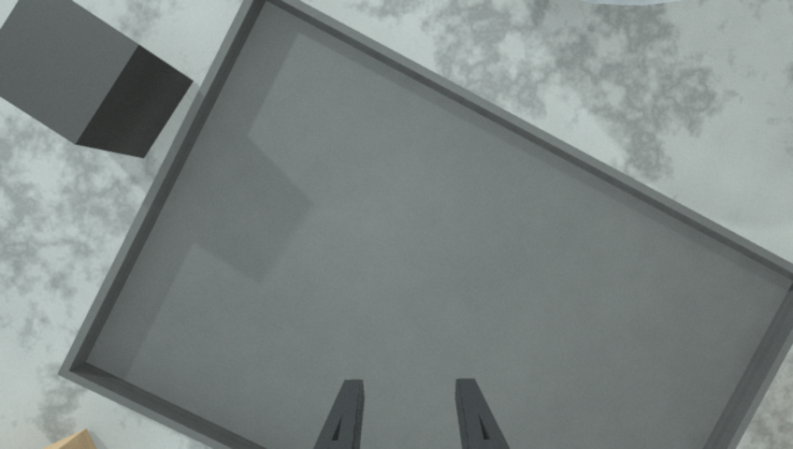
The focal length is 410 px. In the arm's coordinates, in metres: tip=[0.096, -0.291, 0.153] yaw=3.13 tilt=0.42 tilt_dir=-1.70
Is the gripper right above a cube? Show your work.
Cube: pixel (86, 78)
Where the gripper would land: (399, 317)
Gap right in the image ≈ -0.095 m
Gap up in the image ≈ 0.085 m
Image right, in the arm's axes = (cos(yaw), sin(yaw)) = (cos(3.13), sin(3.13)) = (-1.000, 0.012)
Image up, in the arm's axes = (-sin(yaw), cos(yaw)) = (-0.012, -1.000)
Move = gap right × image right + gap up × image up = -0.095 × (-1.000, 0.012) + 0.085 × (-0.012, -1.000) = (0.094, -0.086) m
Goal = tip + move = (0.096, -0.291) + (0.094, -0.086) = (0.190, -0.377) m
Length of the move = √(0.094² + (-0.086)²) = 0.127 m
Lined up (within 0.02 m)? 0.127 ≥ 0.02, so no
